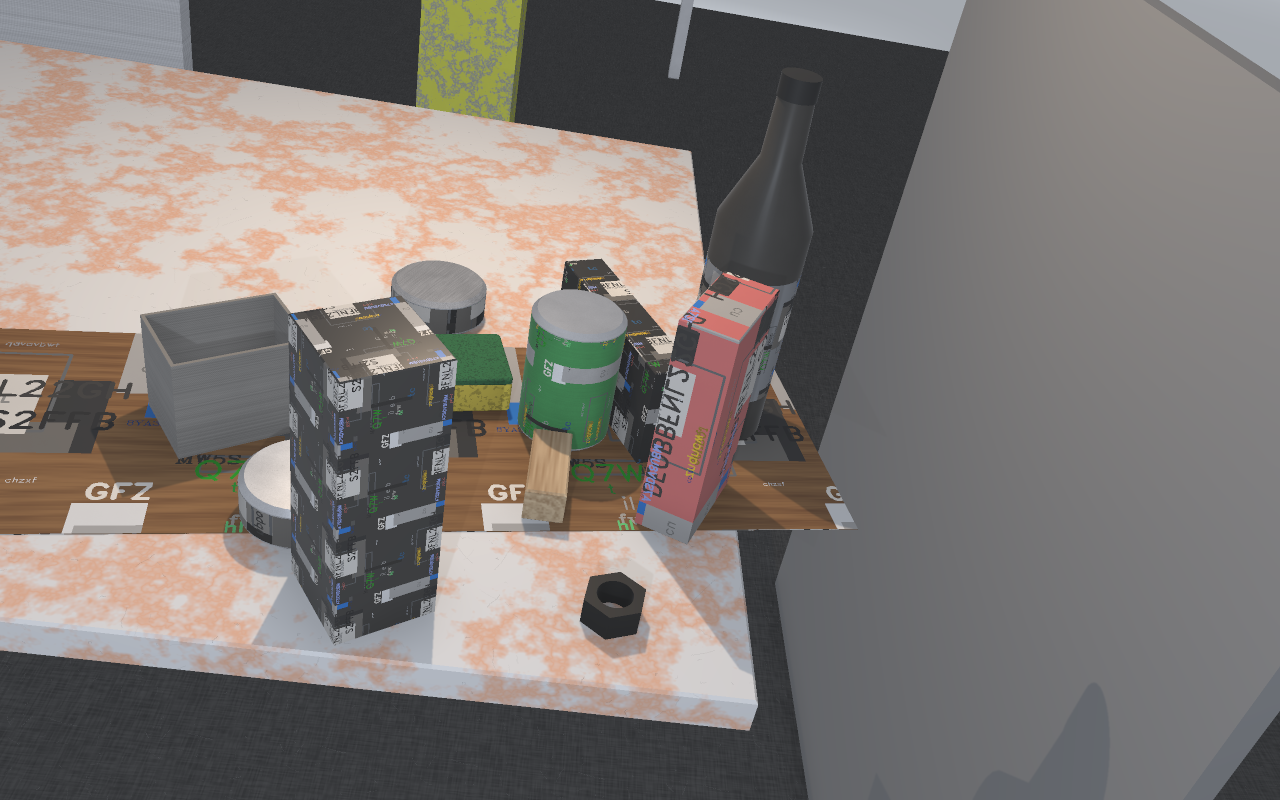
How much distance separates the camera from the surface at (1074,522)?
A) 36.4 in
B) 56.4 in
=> A
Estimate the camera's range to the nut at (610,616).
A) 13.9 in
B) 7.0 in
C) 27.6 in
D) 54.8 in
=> C
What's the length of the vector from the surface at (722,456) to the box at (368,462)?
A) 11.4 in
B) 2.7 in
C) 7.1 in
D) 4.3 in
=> A
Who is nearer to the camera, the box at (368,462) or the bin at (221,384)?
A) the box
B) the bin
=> A
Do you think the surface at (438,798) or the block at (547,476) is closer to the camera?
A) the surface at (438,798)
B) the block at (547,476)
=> B
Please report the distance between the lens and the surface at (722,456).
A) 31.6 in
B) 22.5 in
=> A
